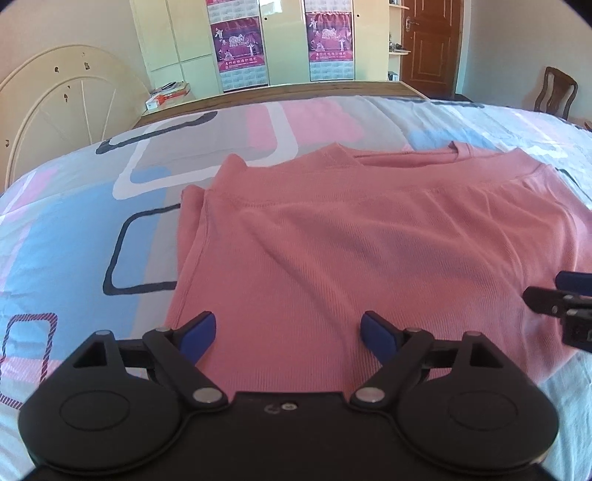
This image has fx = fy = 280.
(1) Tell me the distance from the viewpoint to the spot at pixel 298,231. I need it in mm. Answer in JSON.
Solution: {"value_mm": 218}
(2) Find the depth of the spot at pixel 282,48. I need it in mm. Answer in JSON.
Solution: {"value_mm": 1802}
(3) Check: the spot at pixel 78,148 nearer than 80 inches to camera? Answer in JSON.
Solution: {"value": true}
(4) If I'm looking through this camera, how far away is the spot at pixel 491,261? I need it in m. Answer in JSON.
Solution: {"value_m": 0.174}
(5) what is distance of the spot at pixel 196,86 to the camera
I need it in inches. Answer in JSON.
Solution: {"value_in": 76.0}
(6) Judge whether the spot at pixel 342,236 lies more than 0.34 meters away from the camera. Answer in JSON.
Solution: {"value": false}
